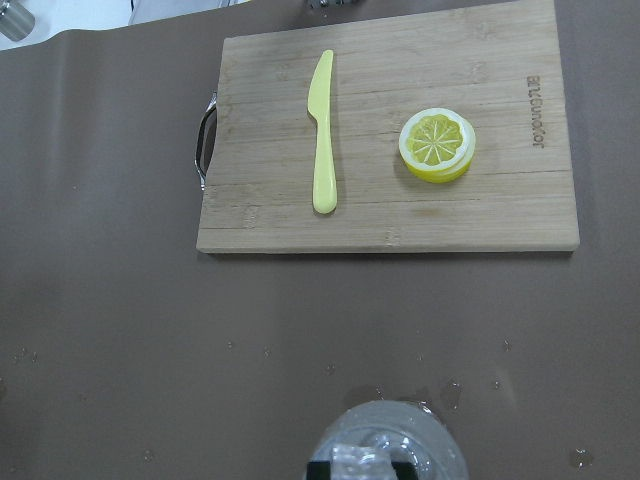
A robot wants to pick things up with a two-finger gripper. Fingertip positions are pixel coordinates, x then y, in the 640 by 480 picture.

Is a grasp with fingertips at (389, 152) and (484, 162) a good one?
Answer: Yes

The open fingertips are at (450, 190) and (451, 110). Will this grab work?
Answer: Yes

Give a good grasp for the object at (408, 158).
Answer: [[388, 152], [486, 146]]

